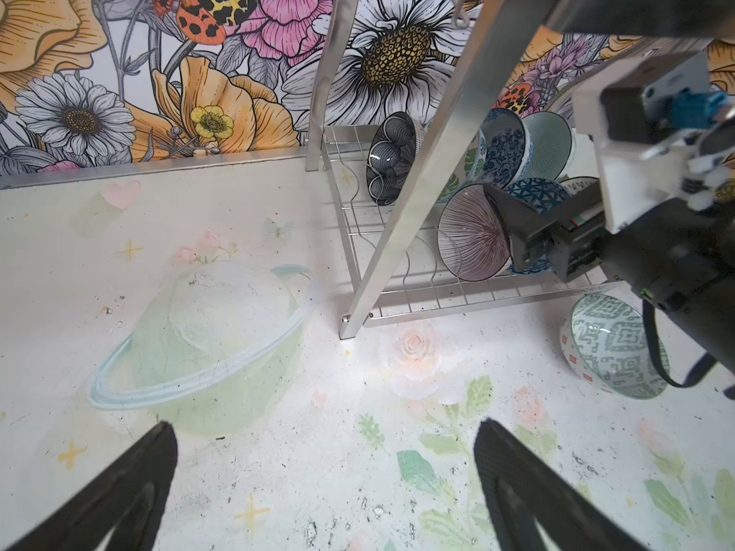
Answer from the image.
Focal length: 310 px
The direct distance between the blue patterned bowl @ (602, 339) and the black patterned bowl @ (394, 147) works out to 374 millimeters.
